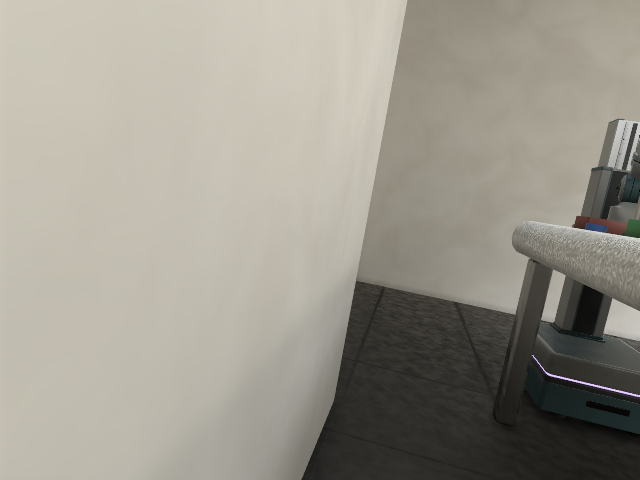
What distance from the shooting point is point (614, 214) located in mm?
1567

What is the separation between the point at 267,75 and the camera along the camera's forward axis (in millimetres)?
331

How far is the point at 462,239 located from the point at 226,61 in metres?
3.132

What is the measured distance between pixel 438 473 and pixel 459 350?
1.084 meters

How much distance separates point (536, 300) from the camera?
1.378 m

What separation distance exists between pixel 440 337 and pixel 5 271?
7.660 ft

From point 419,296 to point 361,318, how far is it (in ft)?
3.178

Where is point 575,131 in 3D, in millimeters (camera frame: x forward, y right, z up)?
(2951, 1793, 761)

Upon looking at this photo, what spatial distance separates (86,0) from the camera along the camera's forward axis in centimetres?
15.5

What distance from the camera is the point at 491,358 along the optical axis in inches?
82.36

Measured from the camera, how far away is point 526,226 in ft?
4.468

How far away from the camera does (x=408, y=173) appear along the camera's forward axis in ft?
10.583

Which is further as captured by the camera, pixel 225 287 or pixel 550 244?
pixel 550 244

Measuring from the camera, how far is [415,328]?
237.5cm

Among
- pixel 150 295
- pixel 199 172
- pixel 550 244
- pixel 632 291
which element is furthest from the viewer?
pixel 550 244

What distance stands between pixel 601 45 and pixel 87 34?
3.600 m

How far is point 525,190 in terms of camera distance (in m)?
3.055

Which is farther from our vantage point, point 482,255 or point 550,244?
point 482,255

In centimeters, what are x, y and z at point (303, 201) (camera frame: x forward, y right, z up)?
(51.1, -2.0, 4.7)

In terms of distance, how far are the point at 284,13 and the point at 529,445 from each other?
1477 mm

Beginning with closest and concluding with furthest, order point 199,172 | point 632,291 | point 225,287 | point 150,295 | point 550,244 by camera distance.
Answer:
point 150,295 < point 199,172 < point 225,287 < point 632,291 < point 550,244

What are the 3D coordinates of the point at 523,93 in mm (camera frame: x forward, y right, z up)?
(3003, 1453, 1046)

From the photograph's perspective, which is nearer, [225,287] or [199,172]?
[199,172]
